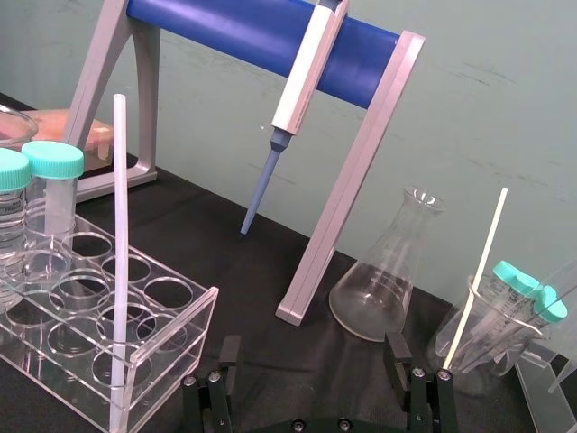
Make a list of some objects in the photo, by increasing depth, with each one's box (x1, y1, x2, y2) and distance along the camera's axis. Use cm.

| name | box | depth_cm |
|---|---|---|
| tube with turquoise cap | [22, 141, 84, 243] | 22.1 |
| glass beaker | [0, 104, 38, 152] | 27.1 |
| blue pipette stand | [62, 0, 424, 325] | 30.7 |
| glass beaker | [426, 274, 544, 397] | 31.0 |
| glass erlenmeyer flask | [329, 187, 445, 342] | 34.4 |
| white plastic stick | [443, 188, 508, 370] | 34.7 |
| orange box | [23, 109, 114, 172] | 47.6 |

